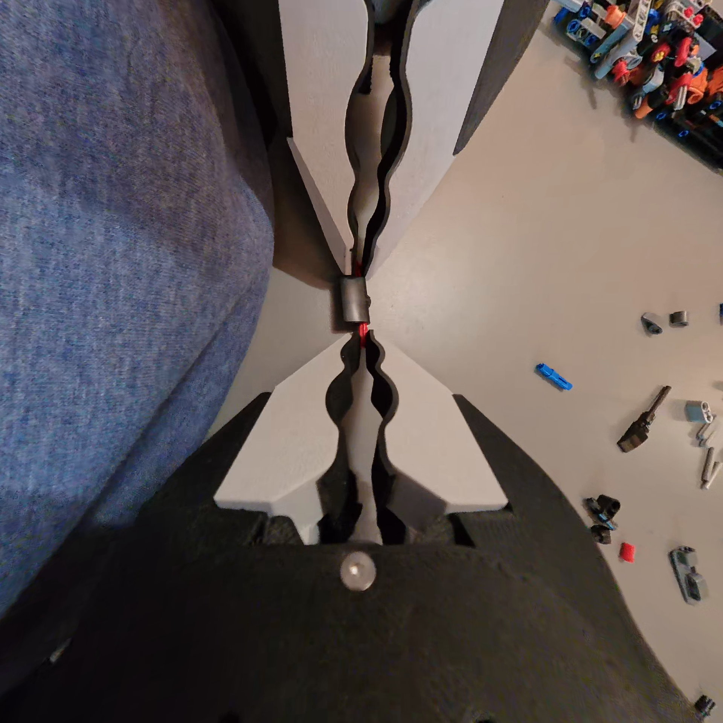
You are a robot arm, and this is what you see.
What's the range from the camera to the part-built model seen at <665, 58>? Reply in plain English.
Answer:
The distance from the camera to the part-built model seen at <665, 58> comes out to 20.2 cm.
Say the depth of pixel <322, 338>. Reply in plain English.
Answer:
From the lens, pixel <322, 338> is about 15.2 cm away.
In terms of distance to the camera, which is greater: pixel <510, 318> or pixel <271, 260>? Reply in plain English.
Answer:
Depth comparison of pixel <510, 318> and pixel <271, 260>: the farther is pixel <510, 318>.
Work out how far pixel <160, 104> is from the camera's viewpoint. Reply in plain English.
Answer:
Pixel <160, 104> sits 7.1 cm from the camera.
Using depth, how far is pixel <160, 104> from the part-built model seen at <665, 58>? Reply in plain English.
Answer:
The part-built model seen at <665, 58> lies at a distance from pixel <160, 104> of about 31.5 cm.
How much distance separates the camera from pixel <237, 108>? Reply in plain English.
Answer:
The scene depth at pixel <237, 108> is 11.5 cm.
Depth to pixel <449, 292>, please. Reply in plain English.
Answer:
Pixel <449, 292> is at a depth of 17.1 cm.
